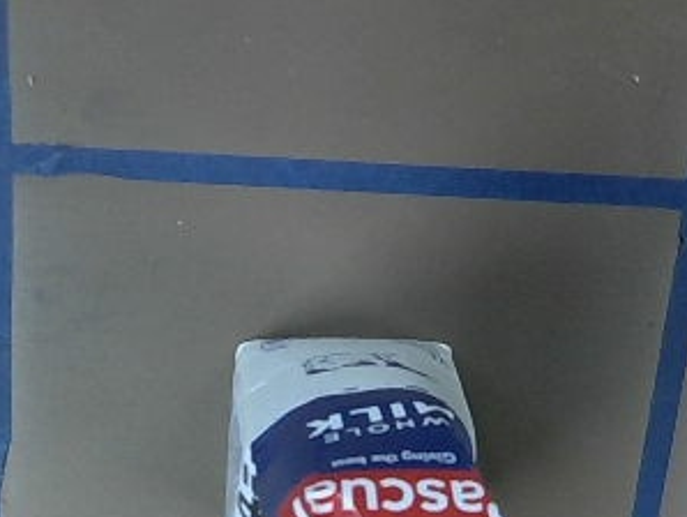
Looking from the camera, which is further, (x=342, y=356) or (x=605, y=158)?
(x=605, y=158)

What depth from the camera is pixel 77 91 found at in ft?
1.161

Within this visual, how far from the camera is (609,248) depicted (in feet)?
1.231

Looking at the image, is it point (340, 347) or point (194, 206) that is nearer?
point (340, 347)

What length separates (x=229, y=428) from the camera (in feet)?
1.244

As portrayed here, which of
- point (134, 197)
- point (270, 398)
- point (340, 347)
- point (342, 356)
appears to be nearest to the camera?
point (270, 398)

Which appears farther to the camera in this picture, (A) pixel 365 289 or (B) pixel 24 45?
(A) pixel 365 289

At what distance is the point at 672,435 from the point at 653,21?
0.142m

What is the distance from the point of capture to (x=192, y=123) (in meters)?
0.358

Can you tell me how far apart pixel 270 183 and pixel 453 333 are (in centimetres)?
8.2

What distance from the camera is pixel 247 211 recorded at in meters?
0.365

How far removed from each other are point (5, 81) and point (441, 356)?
0.169 meters

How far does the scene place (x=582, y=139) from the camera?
36.7 cm

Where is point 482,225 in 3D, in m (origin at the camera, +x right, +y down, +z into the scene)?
(0.047, -0.011, 0.371)

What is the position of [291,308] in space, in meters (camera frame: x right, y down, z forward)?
(-0.018, 0.017, 0.372)

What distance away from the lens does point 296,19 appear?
354 mm

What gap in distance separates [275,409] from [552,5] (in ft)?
0.546

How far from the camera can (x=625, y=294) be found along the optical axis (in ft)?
1.242

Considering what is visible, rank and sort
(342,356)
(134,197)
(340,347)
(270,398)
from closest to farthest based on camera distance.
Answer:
(270,398) < (342,356) < (340,347) < (134,197)

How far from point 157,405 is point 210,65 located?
11.9cm

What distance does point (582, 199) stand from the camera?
0.371 metres

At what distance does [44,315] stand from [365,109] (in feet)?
0.427

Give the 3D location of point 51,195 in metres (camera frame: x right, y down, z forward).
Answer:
(-0.098, -0.022, 0.360)
